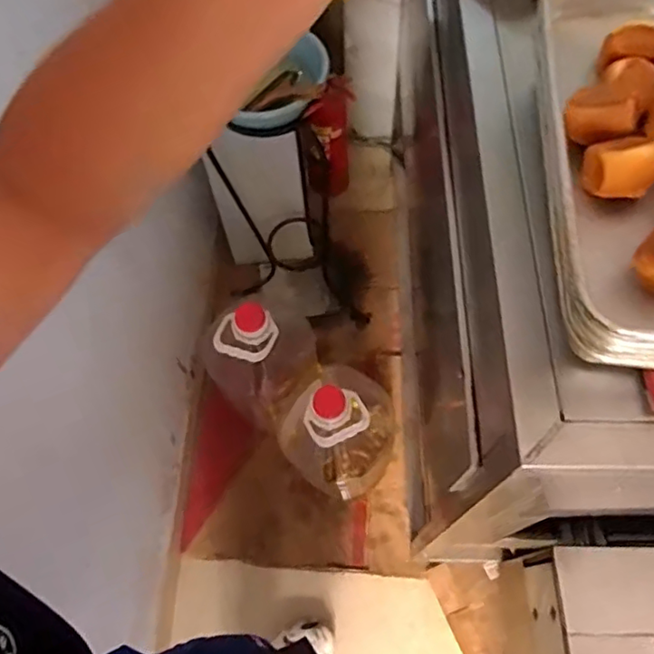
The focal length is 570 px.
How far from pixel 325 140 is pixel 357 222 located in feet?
1.01

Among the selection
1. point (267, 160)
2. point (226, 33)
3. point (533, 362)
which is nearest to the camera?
point (226, 33)

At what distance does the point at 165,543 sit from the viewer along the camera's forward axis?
1.24 meters

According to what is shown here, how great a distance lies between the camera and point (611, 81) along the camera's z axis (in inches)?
20.13

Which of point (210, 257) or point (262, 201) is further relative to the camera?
point (210, 257)

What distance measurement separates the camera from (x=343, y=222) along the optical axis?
1916 millimetres

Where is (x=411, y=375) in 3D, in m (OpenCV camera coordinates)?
(0.233, 0.134, 1.583)

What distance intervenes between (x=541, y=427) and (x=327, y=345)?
1.19 metres

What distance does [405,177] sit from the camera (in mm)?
1745

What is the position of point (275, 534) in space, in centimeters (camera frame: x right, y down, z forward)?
(-12.7, 51.3, 141.9)

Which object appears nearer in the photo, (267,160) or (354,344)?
(267,160)

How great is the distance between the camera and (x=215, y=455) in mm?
1413

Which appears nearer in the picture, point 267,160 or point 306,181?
point 267,160

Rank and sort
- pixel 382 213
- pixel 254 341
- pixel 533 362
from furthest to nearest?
1. pixel 382 213
2. pixel 254 341
3. pixel 533 362

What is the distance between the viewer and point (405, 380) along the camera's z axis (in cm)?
157.9

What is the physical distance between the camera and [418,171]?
1.73 m

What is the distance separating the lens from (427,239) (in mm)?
1663

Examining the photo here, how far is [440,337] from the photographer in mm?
1580

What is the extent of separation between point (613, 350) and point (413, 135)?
1409 millimetres

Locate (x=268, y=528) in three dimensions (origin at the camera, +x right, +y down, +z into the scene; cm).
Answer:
(-14.5, 49.9, 142.2)

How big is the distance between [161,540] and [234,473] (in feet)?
0.82

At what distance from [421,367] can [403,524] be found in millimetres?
412

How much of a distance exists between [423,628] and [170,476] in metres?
0.69
